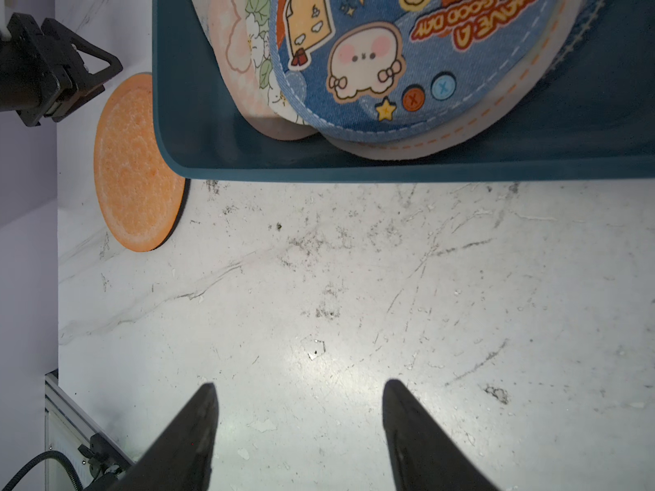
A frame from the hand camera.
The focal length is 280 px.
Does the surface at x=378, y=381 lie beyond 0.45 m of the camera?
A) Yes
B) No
B

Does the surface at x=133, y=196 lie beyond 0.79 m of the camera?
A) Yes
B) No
B

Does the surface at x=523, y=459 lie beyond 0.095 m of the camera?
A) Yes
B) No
A

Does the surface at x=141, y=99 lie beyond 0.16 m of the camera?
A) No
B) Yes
B

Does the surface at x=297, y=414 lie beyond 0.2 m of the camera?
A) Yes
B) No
A

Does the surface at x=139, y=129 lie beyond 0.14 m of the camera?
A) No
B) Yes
B

